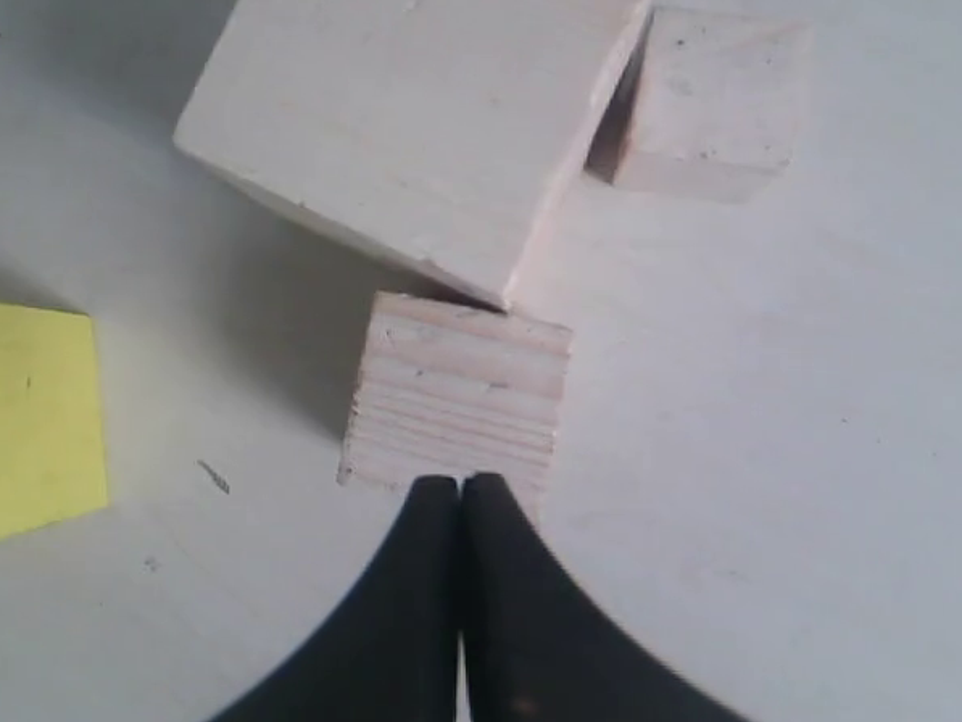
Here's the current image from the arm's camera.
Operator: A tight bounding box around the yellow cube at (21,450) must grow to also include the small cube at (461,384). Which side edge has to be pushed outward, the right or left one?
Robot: right
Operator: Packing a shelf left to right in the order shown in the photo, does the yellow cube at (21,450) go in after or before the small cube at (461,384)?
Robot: before
